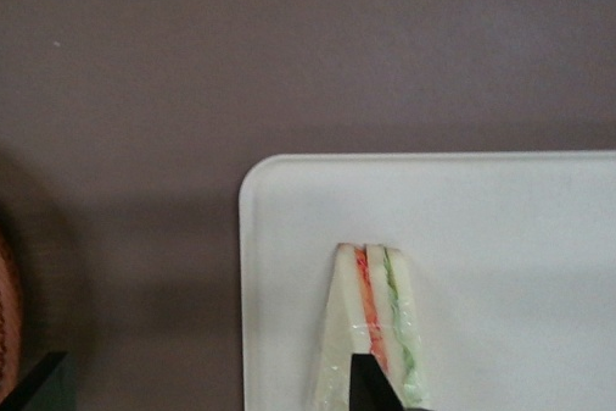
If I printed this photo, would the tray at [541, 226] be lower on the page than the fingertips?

No.

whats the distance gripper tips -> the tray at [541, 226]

About 10.9in.

